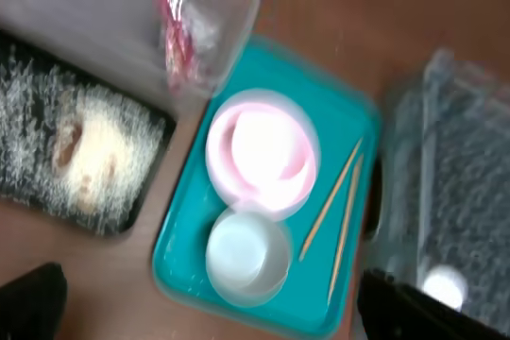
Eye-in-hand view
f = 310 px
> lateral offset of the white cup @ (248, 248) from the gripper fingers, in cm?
right by 5.1 cm
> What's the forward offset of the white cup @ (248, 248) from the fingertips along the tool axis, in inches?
10.9 in
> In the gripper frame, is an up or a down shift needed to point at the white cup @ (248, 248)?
down
